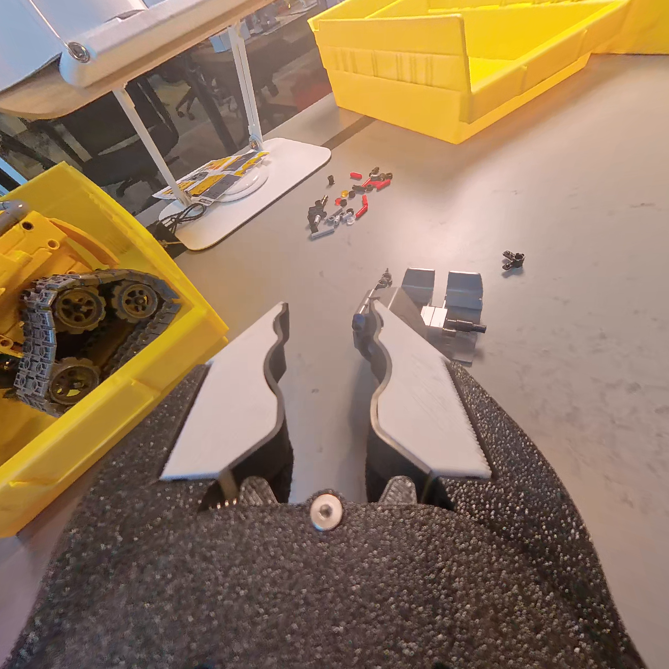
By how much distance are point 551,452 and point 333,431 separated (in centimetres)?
11.3

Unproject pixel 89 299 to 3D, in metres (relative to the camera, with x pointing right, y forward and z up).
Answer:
(-0.190, 0.217, 0.027)

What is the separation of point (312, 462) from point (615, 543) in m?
0.139

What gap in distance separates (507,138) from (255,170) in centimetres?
30.3

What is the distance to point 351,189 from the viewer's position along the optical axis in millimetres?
317

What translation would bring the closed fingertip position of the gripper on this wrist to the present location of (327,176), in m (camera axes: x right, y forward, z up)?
(-0.009, 0.194, 0.181)

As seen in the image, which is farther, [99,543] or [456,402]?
[456,402]

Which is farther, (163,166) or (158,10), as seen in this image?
(163,166)

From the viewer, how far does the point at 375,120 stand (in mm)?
395

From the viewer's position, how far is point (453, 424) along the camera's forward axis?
0.074 meters

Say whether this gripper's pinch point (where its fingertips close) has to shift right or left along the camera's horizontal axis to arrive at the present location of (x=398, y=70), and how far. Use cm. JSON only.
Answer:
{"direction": "right", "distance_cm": 7.0}

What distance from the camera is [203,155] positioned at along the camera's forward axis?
7.909 feet

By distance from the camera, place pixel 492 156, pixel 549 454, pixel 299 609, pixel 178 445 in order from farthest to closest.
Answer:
pixel 492 156, pixel 549 454, pixel 178 445, pixel 299 609

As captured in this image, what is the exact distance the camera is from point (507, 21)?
36.1 centimetres

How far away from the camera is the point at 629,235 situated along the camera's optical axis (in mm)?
192

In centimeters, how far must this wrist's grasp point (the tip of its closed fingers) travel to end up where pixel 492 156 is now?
26.3

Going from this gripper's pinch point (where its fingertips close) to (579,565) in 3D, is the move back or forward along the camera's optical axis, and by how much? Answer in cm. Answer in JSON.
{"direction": "back", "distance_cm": 10.4}

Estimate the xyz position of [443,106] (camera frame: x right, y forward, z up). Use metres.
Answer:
(0.112, 0.288, 0.234)

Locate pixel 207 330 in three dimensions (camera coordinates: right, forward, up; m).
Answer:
(-0.087, 0.193, 0.003)

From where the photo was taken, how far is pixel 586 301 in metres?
0.176

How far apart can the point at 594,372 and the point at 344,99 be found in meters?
0.488

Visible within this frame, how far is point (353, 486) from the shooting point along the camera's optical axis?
0.154m

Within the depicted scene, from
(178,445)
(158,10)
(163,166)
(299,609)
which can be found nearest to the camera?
(299,609)

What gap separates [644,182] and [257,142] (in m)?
0.426

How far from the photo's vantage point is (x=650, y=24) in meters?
0.285

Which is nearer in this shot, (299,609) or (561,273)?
(299,609)

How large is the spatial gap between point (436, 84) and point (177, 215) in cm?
33.1
